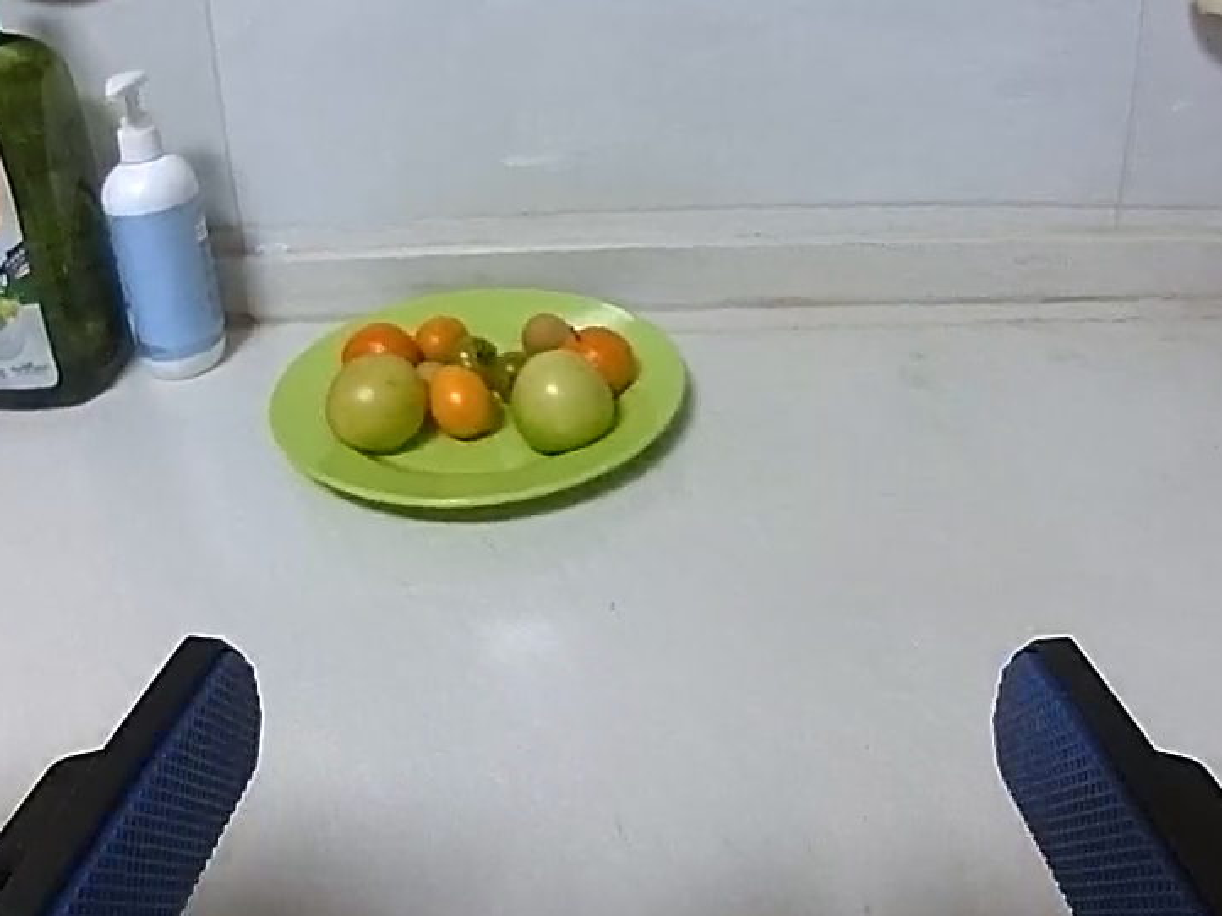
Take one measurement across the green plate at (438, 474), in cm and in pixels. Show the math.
Physical size ~ 22.0 cm
Edges: (271, 424), (685, 372)
Size in the image = sqrt((685 - 271)**2 + (424 - 372)**2) = 417 px
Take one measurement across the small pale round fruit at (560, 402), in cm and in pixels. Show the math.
Physical size ~ 5.0 cm
Edges: (536, 353), (582, 445)
Size in the image = sqrt((582 - 536)**2 + (445 - 353)**2) = 103 px
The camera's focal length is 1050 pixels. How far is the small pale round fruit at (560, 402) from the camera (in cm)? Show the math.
Depth = focal length * physical size / size in the image = 1050 * 5.0 / 103 = 51.0 cm
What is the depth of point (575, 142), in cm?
63.3
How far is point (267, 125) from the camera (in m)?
0.62
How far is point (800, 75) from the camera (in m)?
0.61
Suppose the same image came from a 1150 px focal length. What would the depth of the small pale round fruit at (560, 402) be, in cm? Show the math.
Depth = focal length * physical size / size in the image = 1150 * 5.0 / 103 = 55.8 cm
